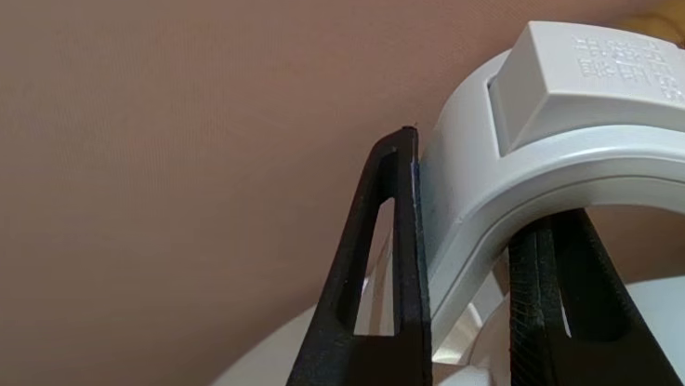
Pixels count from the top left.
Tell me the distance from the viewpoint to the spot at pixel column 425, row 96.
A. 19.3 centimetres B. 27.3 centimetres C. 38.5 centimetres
C

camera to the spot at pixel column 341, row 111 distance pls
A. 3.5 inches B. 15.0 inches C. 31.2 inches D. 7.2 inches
B

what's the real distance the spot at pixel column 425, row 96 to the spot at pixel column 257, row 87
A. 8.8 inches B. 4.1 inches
B

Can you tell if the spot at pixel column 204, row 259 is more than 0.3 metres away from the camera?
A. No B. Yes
B

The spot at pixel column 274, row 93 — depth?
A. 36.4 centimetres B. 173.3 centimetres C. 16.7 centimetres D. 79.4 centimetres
A

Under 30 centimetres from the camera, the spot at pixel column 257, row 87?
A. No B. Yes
A

